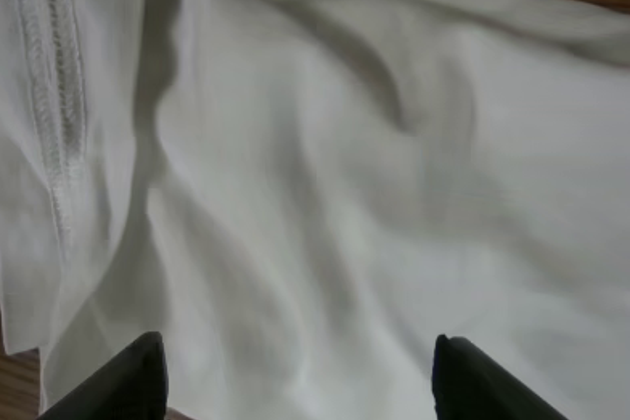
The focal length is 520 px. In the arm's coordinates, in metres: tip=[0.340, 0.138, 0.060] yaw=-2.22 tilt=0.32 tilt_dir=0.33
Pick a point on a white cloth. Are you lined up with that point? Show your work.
White cloth: pixel (328, 155)
Going straight down, the gripper lands at: (367, 237)
Offset right in the picture: about -0.013 m
Offset up in the picture: about 0.023 m
Picture right, in the arm's axes = (cos(yaw), sin(yaw)) = (cos(-2.22), sin(-2.22)) = (-0.605, -0.797)
Picture up, in the arm's axes = (-sin(yaw), cos(yaw)) = (0.797, -0.605)
Move = offset right * picture right + offset up * picture up = -0.013 * (-0.605, -0.797) + 0.023 * (0.797, -0.605) = (0.026, -0.004) m
New position = tip + move = (0.340, 0.138) + (0.026, -0.004) = (0.366, 0.134) m
Length of the move = sqrt(0.026^2 + (-0.004)^2) = 0.026 m
Lined up (within 0.02 m)? 0.026 >= 0.02, so no
